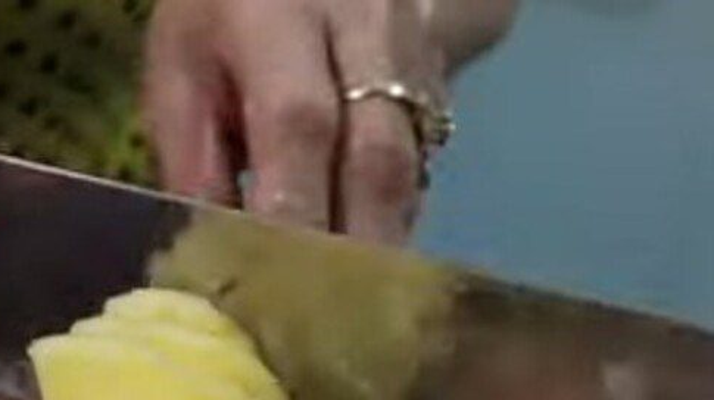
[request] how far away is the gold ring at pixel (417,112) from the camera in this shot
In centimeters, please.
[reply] 86.8 cm.
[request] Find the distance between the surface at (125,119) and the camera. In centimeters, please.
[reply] 93.8 cm.
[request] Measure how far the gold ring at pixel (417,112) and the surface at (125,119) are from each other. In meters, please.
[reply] 0.098 m.
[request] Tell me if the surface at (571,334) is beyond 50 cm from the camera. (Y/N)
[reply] Y.
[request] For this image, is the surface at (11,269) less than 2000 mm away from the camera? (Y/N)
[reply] Y.
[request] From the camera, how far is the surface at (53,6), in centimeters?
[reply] 90.8 cm.
